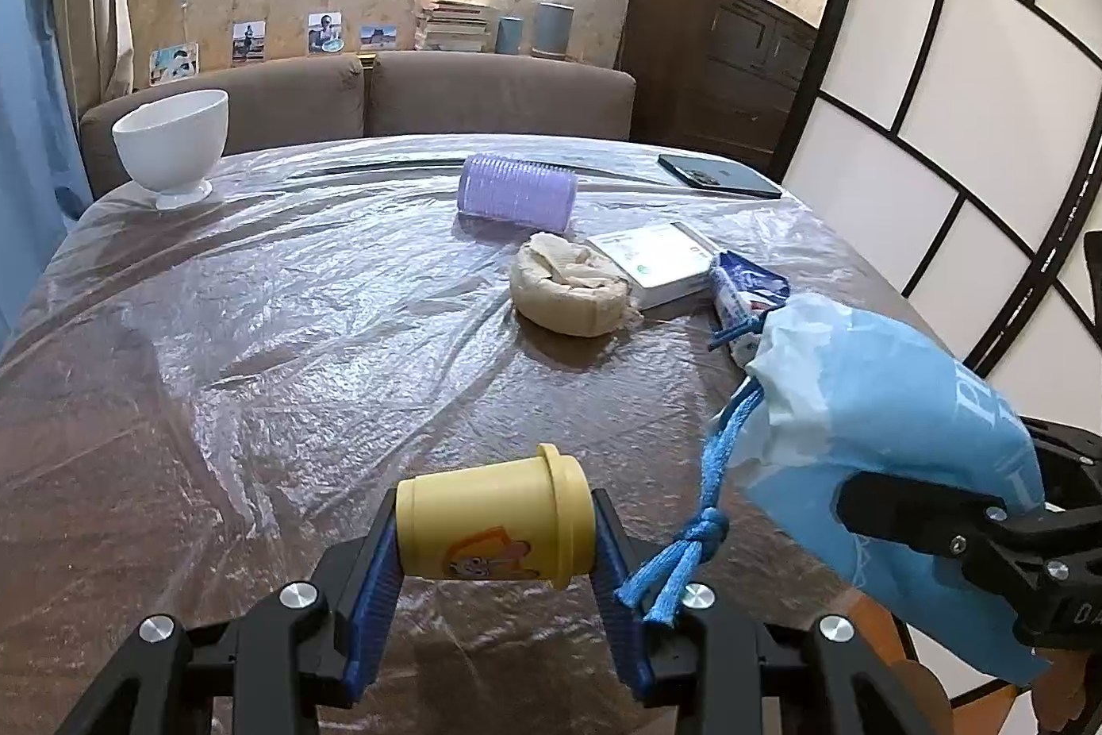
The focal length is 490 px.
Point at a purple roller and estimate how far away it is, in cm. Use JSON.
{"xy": [519, 194], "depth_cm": 27.2}
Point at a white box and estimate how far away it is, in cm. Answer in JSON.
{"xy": [658, 253], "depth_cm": 25.9}
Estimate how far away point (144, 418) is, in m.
0.161
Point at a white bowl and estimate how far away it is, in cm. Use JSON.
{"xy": [172, 138], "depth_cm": 22.4}
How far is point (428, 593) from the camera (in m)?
0.138
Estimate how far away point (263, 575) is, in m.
0.132
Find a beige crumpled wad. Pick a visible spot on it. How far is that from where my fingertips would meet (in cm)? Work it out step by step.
Where the fingertips would meet: at (493, 517), depth ≈ 13.1 cm
Beige crumpled wad: at (570, 289), depth ≈ 21.4 cm
Forward = object depth - fingertip depth = 21.4 - 13.1 = 8.3 cm
Right of the fingertips ≈ 3.5 cm
Down from the fingertips ≈ -8.0 cm
Total distance = √(forward² + right² + down²) = √(8.3² + 3.5² + (-8.0)²) = 12.0 cm
